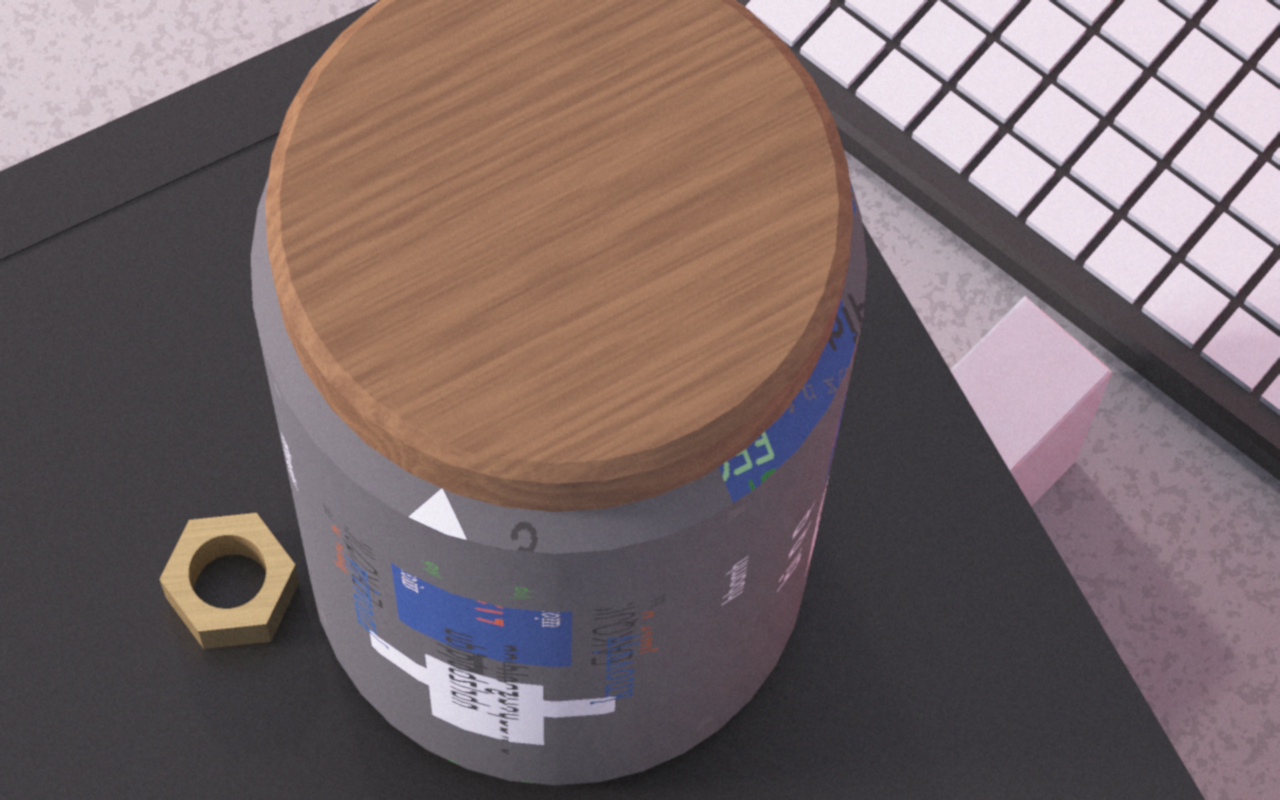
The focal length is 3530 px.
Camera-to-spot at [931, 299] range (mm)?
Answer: around 929 mm
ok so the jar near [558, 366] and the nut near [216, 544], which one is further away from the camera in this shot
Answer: the nut
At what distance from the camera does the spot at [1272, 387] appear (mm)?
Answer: around 904 mm
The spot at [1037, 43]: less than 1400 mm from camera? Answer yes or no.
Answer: yes
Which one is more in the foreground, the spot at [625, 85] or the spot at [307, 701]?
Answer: the spot at [625, 85]
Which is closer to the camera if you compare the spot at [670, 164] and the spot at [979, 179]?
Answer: the spot at [670, 164]
